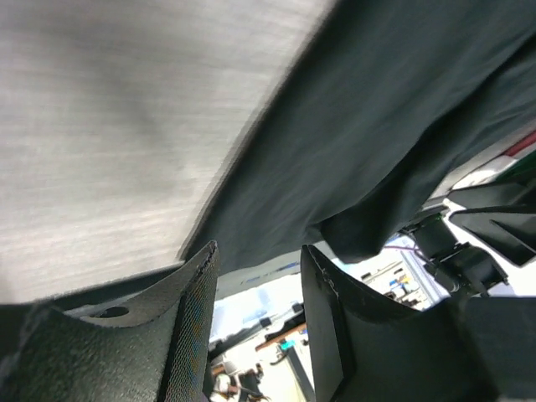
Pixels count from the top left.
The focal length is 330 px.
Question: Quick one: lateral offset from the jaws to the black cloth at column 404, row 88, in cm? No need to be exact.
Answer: 6 centimetres to the right

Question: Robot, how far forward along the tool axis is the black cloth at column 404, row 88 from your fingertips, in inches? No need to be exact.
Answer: 2 inches

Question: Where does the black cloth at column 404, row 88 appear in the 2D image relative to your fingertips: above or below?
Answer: above

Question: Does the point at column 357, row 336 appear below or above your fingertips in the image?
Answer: below

